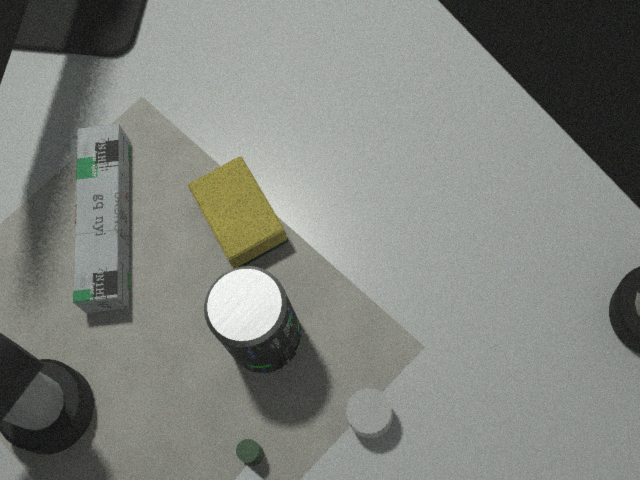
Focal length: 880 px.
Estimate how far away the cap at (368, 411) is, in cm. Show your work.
Actual size ≈ 4.4 cm
Opposite edges: (364, 389), (374, 437)
Size in the image = sqrt((374 - 364)^2 + (437 - 389)^2) = 49 px
Depth = focal length * actual size / size in the image = 880 * 4.4 / 49 = 79.0 cm
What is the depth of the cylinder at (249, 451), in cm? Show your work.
Actual size ≈ 2.6 cm
Opposite edges: (238, 444), (261, 459)
Size in the image = sqrt((261 - 238)^2 + (459 - 444)^2) = 27 px
Depth = focal length * actual size / size in the image = 880 * 2.6 / 27 = 84.7 cm
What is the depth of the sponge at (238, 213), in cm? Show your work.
Actual size ≈ 10.2 cm
Opposite edges: (215, 170), (262, 255)
Size in the image = sqrt((262 - 215)^2 + (255 - 170)^2) = 97 px
Depth = focal length * actual size / size in the image = 880 * 10.2 / 97 = 92.5 cm
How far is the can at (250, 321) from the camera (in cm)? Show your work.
Actual size ≈ 6.9 cm
Opposite edges: (217, 338), (289, 302)
Size in the image = sqrt((289 - 217)^2 + (338 - 302)^2) = 80 px
Depth = focal length * actual size / size in the image = 880 * 6.9 / 80 = 75.9 cm
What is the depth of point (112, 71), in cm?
100.9
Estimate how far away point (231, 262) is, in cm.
87.9
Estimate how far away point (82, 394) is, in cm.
83.8
